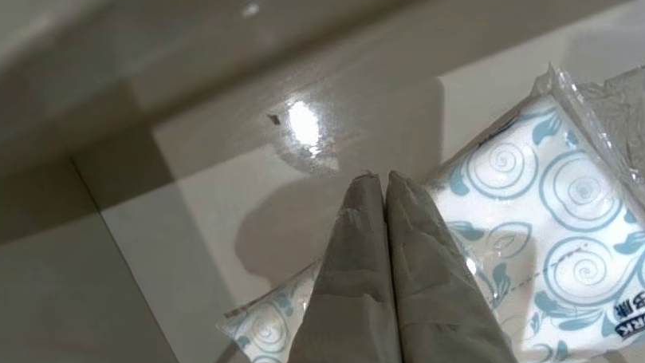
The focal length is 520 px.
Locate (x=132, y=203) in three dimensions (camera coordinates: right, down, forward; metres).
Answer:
(-0.111, 0.013, 0.304)

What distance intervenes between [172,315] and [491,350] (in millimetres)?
274

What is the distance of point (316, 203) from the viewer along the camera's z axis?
0.862ft

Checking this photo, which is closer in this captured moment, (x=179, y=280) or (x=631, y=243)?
(x=631, y=243)

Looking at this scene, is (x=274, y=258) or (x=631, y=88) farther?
(x=274, y=258)

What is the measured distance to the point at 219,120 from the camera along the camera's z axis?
27.0 cm

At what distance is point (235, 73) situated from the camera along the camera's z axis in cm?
25.9

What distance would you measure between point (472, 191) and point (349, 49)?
0.087m

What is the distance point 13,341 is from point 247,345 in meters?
0.113

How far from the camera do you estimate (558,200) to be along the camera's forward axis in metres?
0.187

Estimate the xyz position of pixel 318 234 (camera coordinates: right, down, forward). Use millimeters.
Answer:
(-2, 28, 267)

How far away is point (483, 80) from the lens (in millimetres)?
222

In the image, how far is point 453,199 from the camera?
205mm

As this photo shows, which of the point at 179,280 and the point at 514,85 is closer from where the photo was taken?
the point at 514,85

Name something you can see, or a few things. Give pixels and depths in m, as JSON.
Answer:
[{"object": "white tissue pack", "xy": [568, 243], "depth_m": 0.188}]

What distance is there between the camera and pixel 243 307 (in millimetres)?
293

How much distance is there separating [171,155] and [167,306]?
0.098 m

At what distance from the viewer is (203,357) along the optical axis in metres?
0.322
